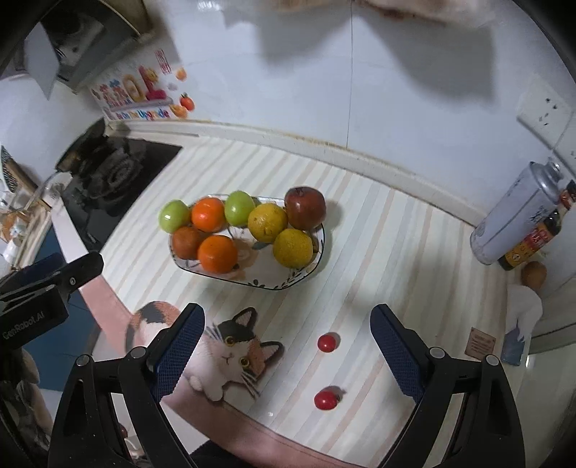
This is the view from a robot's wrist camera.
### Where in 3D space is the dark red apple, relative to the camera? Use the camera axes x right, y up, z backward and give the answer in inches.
(1.0, 2.0, -12.0)

